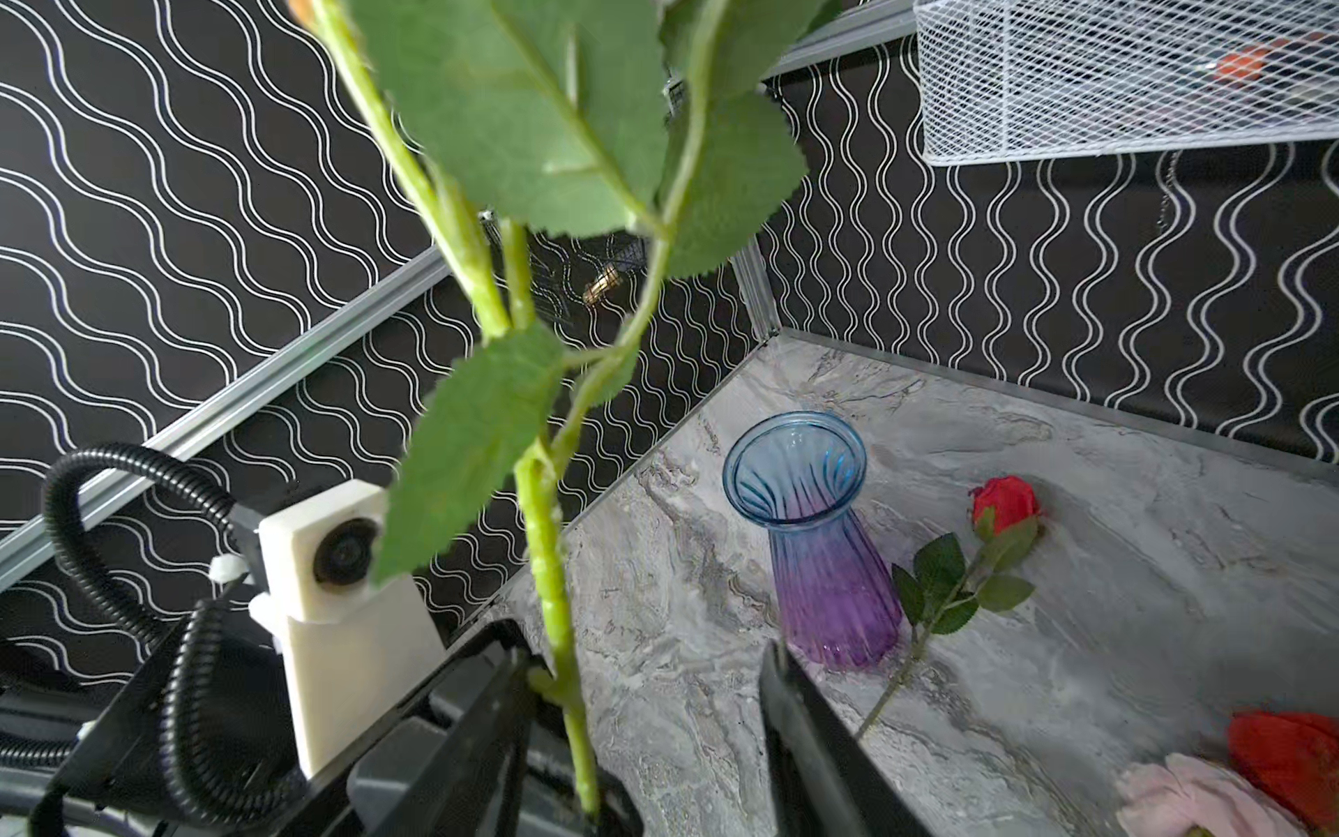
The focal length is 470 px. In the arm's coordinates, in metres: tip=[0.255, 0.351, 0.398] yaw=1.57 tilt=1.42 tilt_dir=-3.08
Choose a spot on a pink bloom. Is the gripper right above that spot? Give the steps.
Pink bloom: pixel (1188, 794)
Spot straight below the gripper: below the image
Gap right in the image ~ 0.201 m
Gap up in the image ~ 0.046 m
Image right, in the arm's axes = (cos(yaw), sin(yaw)) = (cos(1.57), sin(1.57)) = (0.001, 1.000)
Image up, in the arm's axes = (-sin(yaw), cos(yaw)) = (-1.000, 0.001)
Move = gap right * image right + gap up * image up = 0.201 * (0.001, 1.000) + 0.046 * (-1.000, 0.001) = (-0.046, 0.201) m
New position = tip + move = (0.255, 0.351) + (-0.046, 0.201) = (0.209, 0.552) m
Length of the move = sqrt((-0.046)**2 + 0.201**2) = 0.206 m
Lined up (within 0.02 m)? 0.206 >= 0.02, so no
